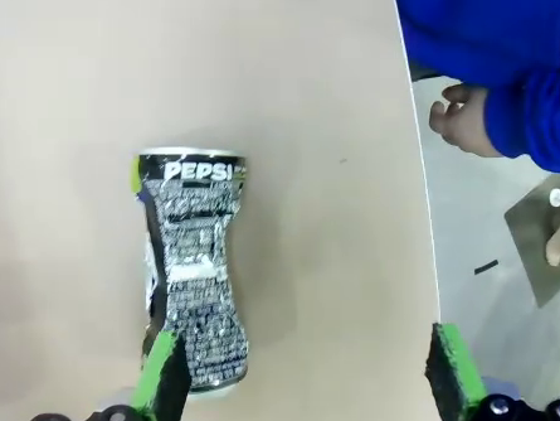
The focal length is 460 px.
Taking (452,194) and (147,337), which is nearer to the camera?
(147,337)

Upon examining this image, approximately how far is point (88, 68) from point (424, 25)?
241 mm

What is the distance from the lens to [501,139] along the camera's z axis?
38.7 cm

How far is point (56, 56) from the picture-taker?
203 millimetres

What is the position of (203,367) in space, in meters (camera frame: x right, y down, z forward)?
(-0.033, 0.067, 0.185)

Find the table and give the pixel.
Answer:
[48, 48]

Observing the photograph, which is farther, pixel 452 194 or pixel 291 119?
pixel 452 194

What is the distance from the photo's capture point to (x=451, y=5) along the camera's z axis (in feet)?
0.928

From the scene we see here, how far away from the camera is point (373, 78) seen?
23.5cm

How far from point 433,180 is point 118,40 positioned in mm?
1102

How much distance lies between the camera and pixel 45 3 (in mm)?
198

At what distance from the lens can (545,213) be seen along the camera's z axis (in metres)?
1.277

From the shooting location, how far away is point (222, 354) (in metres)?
0.192

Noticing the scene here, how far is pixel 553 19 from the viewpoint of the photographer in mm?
241

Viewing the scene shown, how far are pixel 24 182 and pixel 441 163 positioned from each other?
1141mm

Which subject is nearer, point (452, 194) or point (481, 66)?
point (481, 66)

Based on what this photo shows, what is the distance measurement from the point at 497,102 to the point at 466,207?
2.981 ft

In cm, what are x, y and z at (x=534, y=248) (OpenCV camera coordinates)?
(80.4, 12.3, 128.2)
